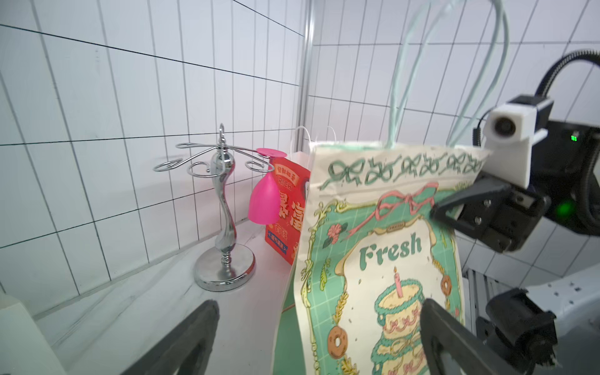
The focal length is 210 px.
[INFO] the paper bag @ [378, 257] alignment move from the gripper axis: 0.059 m right / 0.046 m down.
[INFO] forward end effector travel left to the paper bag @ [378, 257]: 0.077 m.
